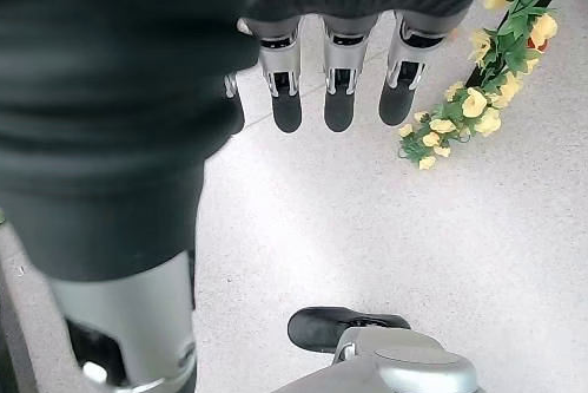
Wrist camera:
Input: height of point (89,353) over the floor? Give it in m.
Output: around 0.564 m
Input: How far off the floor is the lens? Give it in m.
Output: around 0.631 m
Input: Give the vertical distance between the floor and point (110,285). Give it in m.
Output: around 0.574 m
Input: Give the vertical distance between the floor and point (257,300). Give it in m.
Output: around 0.000 m
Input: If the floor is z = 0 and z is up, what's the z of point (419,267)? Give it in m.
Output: around 0.000 m
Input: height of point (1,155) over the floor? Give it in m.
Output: around 0.592 m
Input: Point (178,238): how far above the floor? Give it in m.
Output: around 0.571 m
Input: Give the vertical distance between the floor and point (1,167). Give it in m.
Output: around 0.591 m
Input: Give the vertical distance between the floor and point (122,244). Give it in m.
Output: around 0.578 m
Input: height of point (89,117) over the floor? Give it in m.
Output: around 0.592 m
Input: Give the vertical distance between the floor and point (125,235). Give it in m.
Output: around 0.578 m
